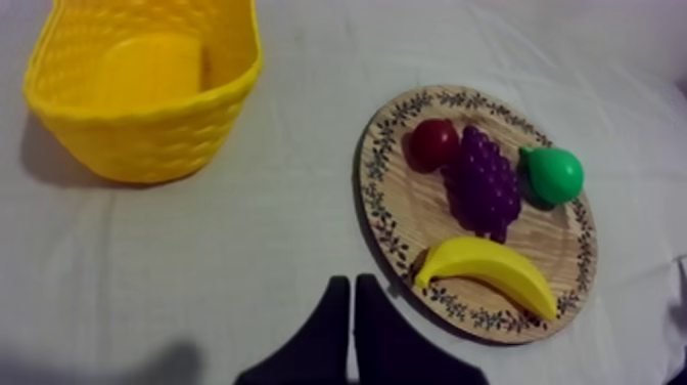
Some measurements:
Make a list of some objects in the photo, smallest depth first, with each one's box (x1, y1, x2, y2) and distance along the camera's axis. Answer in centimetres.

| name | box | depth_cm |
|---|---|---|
| yellow toy banana | [415, 237, 556, 319] | 34.4 |
| purple toy grapes | [447, 126, 521, 244] | 36.8 |
| yellow plastic basket | [25, 0, 262, 183] | 37.0 |
| round wooden plate | [358, 86, 597, 343] | 38.0 |
| red toy apple | [409, 119, 460, 172] | 39.2 |
| green toy pear | [520, 147, 584, 205] | 40.7 |

